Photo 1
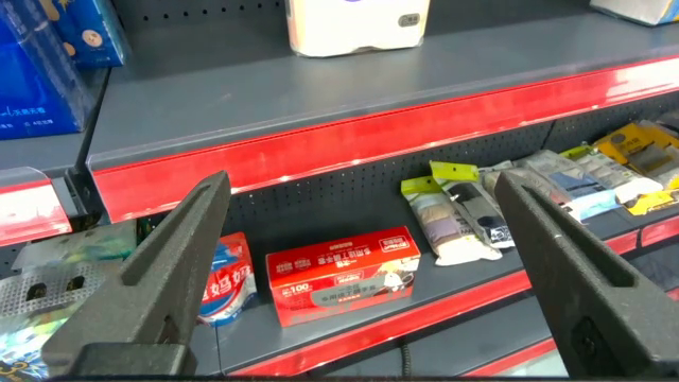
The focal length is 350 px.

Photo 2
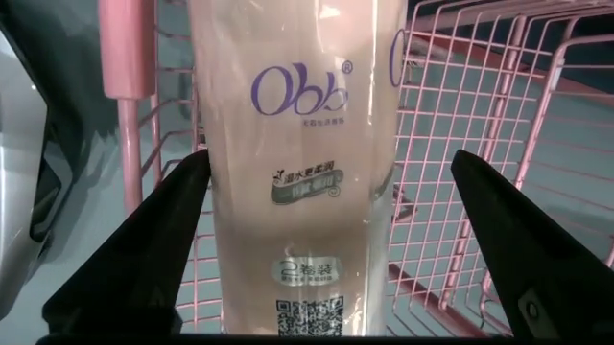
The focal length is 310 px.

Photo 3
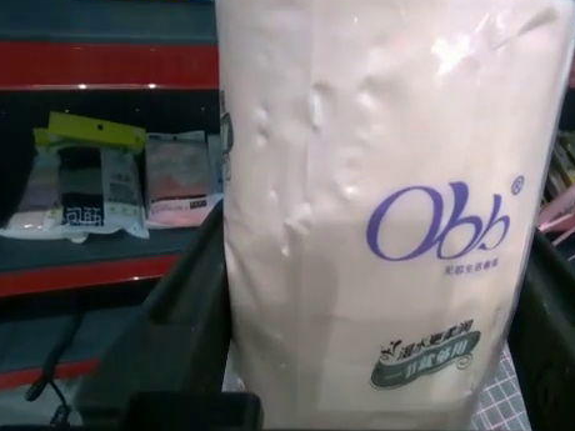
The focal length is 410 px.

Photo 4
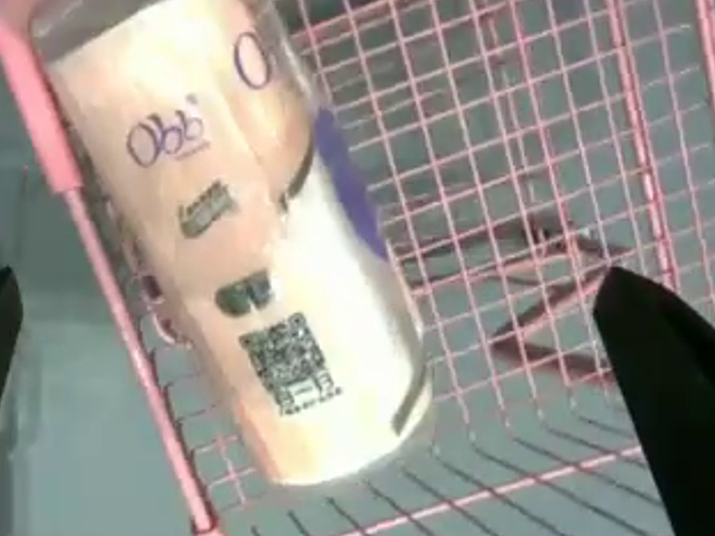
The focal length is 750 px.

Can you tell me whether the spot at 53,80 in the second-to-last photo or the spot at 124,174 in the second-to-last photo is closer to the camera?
The spot at 53,80 in the second-to-last photo.

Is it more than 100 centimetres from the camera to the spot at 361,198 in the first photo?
Nope.

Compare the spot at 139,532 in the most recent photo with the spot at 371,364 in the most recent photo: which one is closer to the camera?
The spot at 371,364 in the most recent photo.

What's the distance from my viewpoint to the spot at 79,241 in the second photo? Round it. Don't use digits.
Eighty centimetres.

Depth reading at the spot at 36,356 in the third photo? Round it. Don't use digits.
One hundred centimetres.

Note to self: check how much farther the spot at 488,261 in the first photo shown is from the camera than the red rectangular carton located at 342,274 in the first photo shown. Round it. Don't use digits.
Fifteen centimetres.

